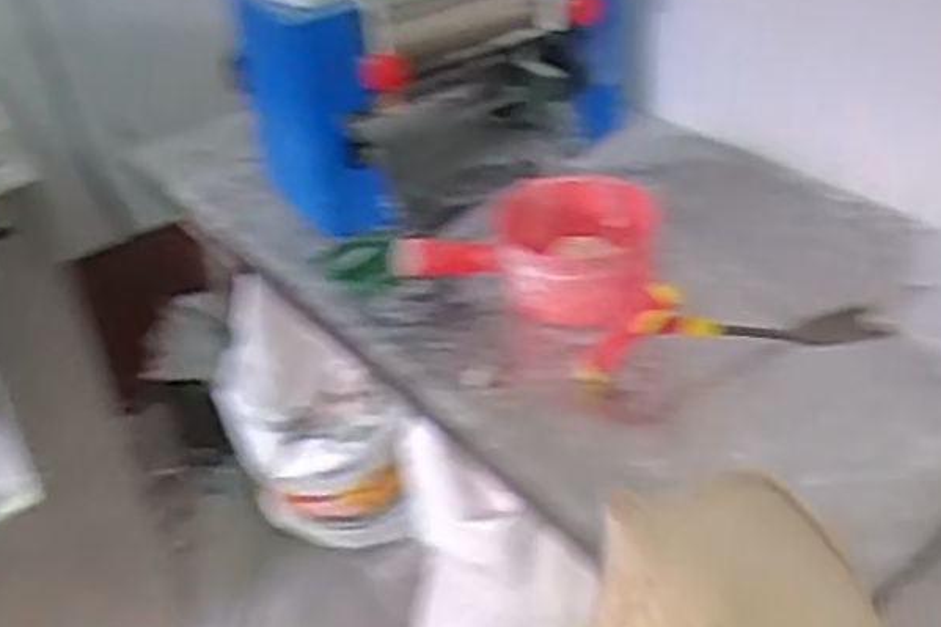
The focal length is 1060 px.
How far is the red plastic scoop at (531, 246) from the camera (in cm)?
117.3
